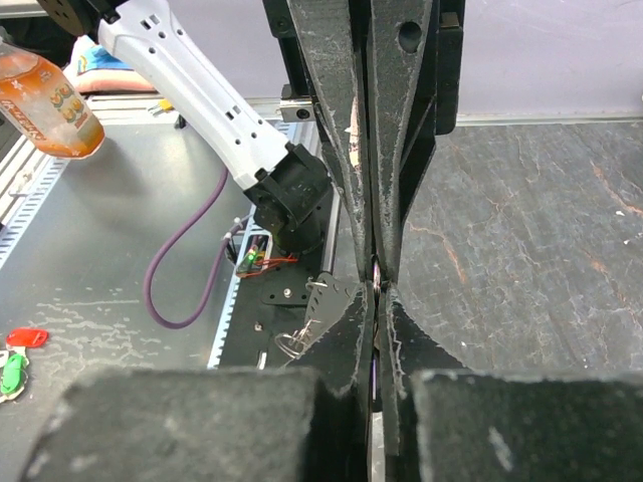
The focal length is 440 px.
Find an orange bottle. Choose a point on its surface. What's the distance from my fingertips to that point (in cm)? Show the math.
Where the fingertips would meet: pixel (378, 291), depth ≈ 15.0 cm
Orange bottle: pixel (28, 87), depth ≈ 60.2 cm
Ahead = object depth − fingertip depth = 60.2 − 15.0 = 45.2 cm
Right of the fingertips ≈ -49.4 cm
Down from the fingertips ≈ -23.3 cm
Distance = √(ahead² + right² + down²) = √(45.2² + (-49.4)² + (-23.3)²) = 70.9 cm
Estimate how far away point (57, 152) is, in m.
0.689
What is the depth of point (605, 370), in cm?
46.3
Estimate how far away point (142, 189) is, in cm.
66.6
